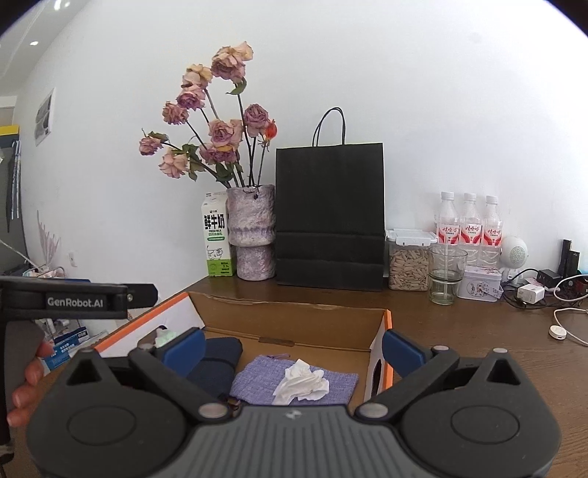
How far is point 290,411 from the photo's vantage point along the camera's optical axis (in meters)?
0.055

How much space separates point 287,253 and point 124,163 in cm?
81.2

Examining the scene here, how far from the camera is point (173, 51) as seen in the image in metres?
0.700

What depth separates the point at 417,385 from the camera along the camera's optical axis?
0.213 feet

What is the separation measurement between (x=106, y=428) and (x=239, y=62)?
0.533m

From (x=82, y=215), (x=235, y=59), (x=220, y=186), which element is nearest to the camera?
(x=235, y=59)

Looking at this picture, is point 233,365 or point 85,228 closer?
point 233,365

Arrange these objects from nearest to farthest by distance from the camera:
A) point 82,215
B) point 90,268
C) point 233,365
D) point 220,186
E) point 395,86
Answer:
point 233,365 → point 395,86 → point 220,186 → point 82,215 → point 90,268

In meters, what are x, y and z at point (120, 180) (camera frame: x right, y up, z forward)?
(-0.720, 0.351, 0.928)

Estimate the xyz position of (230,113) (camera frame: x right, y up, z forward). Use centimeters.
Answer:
(-19.2, 45.5, 71.1)

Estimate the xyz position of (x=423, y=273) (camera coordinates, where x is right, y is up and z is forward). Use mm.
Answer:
(288, -17, 565)

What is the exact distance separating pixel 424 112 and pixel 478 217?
0.958 ft

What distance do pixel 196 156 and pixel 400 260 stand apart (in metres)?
0.563

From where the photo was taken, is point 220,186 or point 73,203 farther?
point 73,203

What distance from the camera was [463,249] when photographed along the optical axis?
1.862ft

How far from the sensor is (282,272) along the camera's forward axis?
0.668m

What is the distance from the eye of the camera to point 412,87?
0.538 meters

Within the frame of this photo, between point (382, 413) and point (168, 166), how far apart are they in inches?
25.68

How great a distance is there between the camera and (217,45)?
65.2 centimetres

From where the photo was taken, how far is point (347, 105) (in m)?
0.607

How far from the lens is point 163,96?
76.3 centimetres

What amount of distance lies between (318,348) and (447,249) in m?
0.365

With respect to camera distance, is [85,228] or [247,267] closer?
[247,267]
